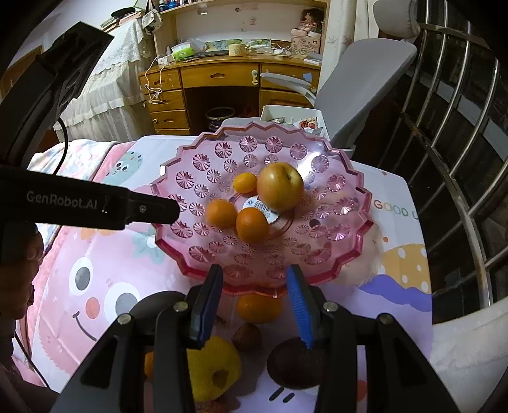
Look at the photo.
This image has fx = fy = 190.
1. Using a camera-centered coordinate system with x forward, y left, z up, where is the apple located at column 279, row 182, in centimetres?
(23.5, -3.1, 4.4)
